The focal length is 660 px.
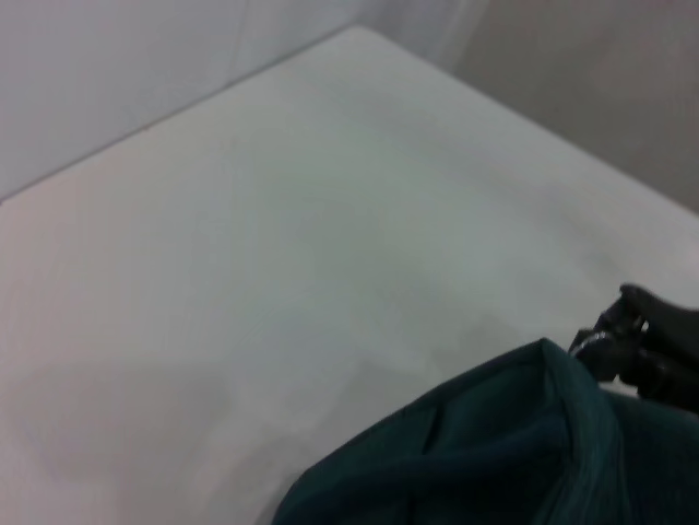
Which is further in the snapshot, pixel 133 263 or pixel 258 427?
pixel 133 263

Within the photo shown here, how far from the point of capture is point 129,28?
40.0 centimetres

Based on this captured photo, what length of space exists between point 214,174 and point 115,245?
4.16 inches

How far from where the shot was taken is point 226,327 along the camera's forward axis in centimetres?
39.1

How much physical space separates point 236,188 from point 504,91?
1.11m

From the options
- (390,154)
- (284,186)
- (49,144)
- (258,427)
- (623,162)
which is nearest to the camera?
(258,427)

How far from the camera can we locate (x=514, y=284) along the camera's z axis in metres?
0.52

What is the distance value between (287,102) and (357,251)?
177 millimetres

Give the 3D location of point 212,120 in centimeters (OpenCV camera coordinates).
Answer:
(-10.2, -11.4, 52.4)

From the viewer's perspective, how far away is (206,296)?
1.320ft

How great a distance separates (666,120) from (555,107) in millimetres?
219

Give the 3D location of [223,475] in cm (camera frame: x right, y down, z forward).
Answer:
(-5.8, 10.3, 32.8)

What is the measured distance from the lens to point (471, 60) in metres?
1.45

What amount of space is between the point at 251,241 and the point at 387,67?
1.109 feet

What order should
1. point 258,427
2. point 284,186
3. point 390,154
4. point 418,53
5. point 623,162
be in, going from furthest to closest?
point 623,162, point 418,53, point 390,154, point 284,186, point 258,427

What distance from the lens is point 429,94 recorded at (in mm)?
695

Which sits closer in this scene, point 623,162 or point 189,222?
point 189,222

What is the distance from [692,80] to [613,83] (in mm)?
144

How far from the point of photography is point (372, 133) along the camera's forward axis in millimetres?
601

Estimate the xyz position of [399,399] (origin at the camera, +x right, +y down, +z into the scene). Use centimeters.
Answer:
(3.4, 8.1, 40.1)

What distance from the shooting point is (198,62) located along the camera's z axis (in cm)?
49.5

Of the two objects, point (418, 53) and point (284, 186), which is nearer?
point (284, 186)

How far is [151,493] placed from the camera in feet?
1.01
